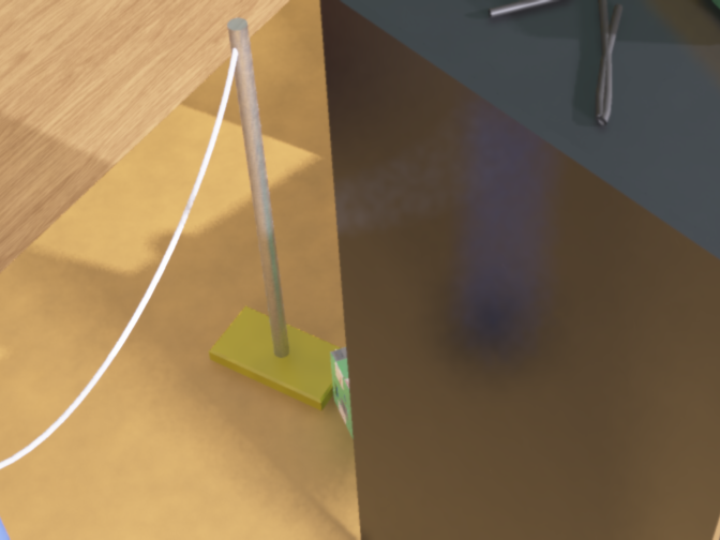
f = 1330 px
Q1. What's the camera depth reading for the point at 400,198? Roughly is fine.
A1. About 652 mm

Q2. What's the camera's distance to the point at 270,375? Roughly is fine.
A2. About 1086 mm

Q3. The point at 196,394 — depth? Roughly is fine.
A3. About 1095 mm

Q4. Can you measure the point at 189,84 to the point at 196,394? Roughly is fine.
A4. About 1299 mm

Q5. Please tell me whether the point at 189,84 or the point at 272,300 is farther from the camera.
A5. The point at 189,84

Q6. Distance from camera to the point at 186,339: does it exceed 2600 mm?
A6. No

